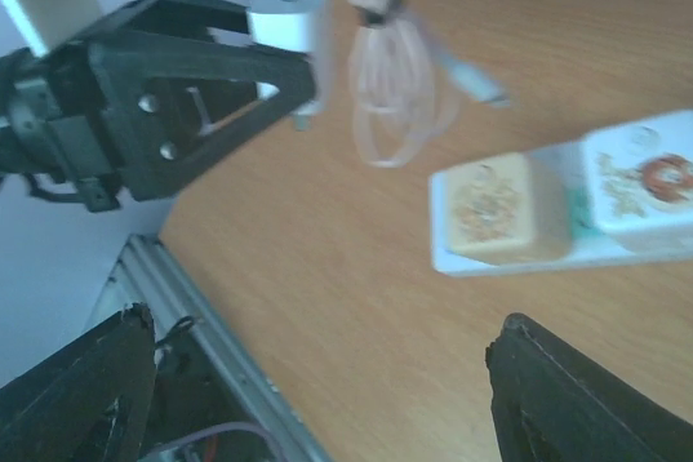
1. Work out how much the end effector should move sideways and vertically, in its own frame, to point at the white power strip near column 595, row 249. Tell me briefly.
It's 163 mm to the right and 109 mm down.
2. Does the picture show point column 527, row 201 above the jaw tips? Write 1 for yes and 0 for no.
1.
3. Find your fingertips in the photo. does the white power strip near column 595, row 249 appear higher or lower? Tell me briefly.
In the photo, the white power strip near column 595, row 249 appears higher than the fingertips.
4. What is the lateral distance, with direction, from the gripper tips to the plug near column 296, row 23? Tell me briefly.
11 mm to the left, more or less.
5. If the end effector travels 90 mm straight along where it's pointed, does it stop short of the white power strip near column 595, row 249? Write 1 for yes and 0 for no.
1
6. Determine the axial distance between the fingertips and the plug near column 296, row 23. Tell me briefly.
Looks like 119 mm.
